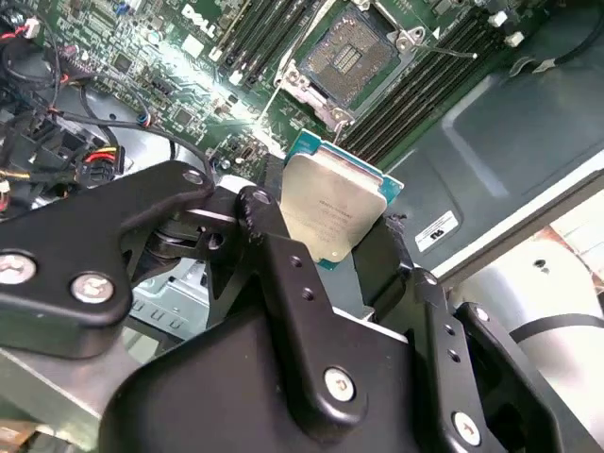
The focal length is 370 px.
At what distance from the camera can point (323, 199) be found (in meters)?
0.144

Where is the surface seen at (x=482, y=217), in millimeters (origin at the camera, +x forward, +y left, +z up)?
(215, -106, 4)

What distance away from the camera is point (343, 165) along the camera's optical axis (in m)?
0.138

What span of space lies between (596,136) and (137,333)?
1.224ft

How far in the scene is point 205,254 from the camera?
0.349 feet

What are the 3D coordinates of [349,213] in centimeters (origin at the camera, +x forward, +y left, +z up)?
(14.7, -1.9, 0.4)

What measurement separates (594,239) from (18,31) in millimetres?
566

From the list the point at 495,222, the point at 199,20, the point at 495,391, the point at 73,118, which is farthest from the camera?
the point at 73,118

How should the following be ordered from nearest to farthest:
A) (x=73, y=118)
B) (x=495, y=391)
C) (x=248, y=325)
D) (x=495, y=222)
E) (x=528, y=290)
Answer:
1. (x=248, y=325)
2. (x=495, y=391)
3. (x=495, y=222)
4. (x=73, y=118)
5. (x=528, y=290)

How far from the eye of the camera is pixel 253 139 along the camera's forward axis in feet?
1.058

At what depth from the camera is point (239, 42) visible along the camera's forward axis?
0.274m

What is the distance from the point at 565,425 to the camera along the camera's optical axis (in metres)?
0.083

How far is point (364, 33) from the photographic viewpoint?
27.0 cm

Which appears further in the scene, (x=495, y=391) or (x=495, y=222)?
(x=495, y=222)

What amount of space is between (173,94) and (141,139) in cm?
6.2

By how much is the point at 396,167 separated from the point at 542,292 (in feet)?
0.641

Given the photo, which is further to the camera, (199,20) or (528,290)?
(528,290)

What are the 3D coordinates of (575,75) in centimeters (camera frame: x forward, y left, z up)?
(22.2, -16.5, 8.9)

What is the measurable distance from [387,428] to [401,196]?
0.800ft

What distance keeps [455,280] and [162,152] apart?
271mm

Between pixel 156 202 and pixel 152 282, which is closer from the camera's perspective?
pixel 156 202

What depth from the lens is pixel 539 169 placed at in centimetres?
20.4

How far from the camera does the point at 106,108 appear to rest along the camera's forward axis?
320 mm
